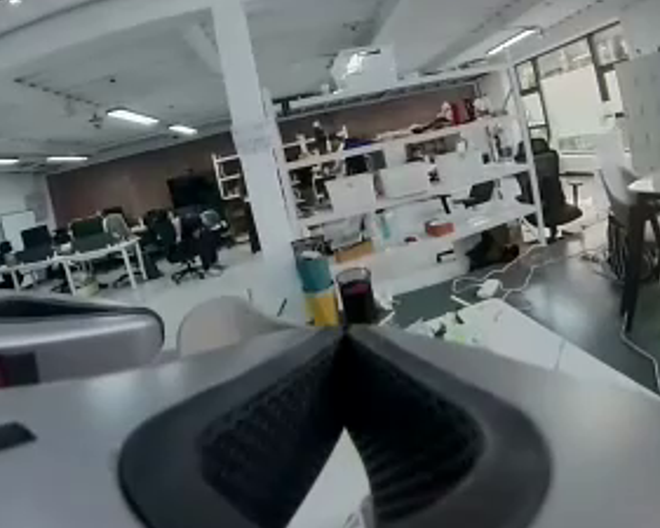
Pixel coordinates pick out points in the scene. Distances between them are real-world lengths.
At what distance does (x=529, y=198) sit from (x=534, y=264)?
78.4 cm

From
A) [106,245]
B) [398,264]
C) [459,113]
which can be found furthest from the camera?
[106,245]

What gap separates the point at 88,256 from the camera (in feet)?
17.026

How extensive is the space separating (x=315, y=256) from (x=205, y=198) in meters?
5.453

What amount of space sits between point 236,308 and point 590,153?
6580mm

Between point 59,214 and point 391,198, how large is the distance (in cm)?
789.9

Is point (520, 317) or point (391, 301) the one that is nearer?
point (520, 317)

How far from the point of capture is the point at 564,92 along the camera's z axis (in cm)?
517.4

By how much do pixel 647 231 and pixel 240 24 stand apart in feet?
8.866

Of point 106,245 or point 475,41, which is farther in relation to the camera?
point 106,245

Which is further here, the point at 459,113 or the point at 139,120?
the point at 139,120

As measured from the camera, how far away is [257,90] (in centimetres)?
212.6

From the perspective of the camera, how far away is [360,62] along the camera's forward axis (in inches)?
88.14

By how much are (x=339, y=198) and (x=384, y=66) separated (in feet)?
3.341

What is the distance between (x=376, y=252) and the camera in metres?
2.719

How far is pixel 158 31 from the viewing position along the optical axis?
6.848 ft

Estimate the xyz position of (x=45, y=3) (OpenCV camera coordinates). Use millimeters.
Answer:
(-2108, -1685, 1682)

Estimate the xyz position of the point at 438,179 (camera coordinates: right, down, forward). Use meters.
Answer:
(0.872, -0.652, 2.713)

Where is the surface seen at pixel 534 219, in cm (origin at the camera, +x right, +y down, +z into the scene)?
(190.9, -33.6, 304.2)

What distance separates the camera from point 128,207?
7046 mm

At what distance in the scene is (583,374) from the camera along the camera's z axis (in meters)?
0.507

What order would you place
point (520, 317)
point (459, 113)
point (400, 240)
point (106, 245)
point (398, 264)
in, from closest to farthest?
point (520, 317) < point (459, 113) < point (400, 240) < point (398, 264) < point (106, 245)

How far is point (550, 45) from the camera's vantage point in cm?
475.9
